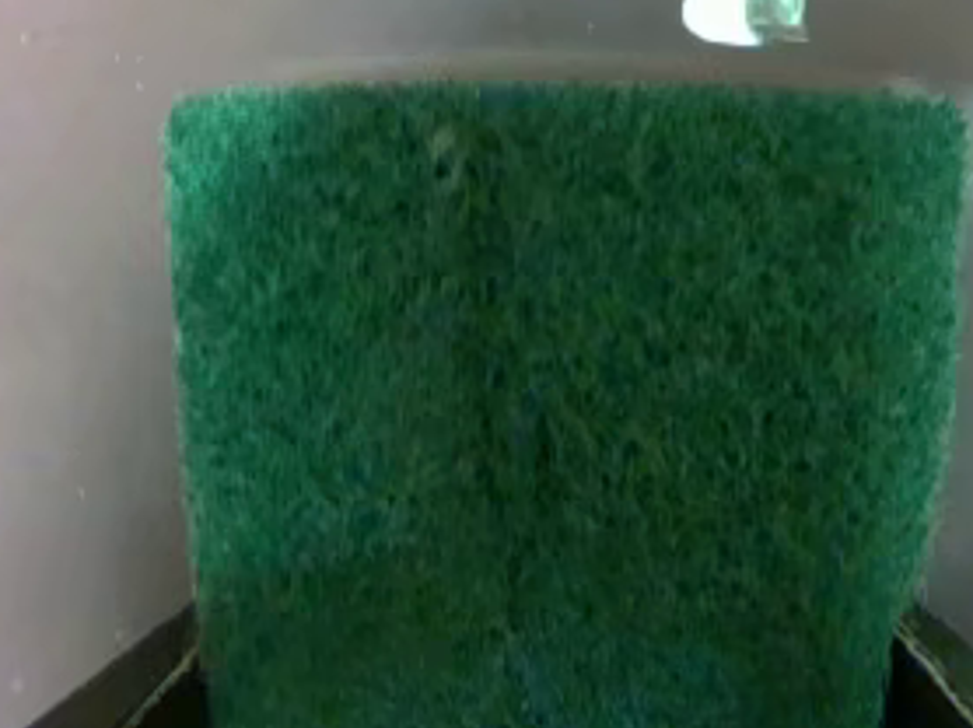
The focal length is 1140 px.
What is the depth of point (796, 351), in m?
0.078
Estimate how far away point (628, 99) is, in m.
0.077
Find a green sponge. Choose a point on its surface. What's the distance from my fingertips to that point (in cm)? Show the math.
Where the fingertips would meet: pixel (550, 646), depth ≈ 9.5 cm
Green sponge: pixel (568, 302), depth ≈ 7.8 cm
Forward = object depth − fingertip depth = 7.8 − 9.5 = -1.7 cm
Right of the fingertips ≈ 0.1 cm
Down from the fingertips ≈ -3.0 cm
Straight-line distance = √(forward² + right² + down²) = √((-1.7)² + 0.1² + (-3.0)²) = 3.4 cm
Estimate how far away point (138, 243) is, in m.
0.106
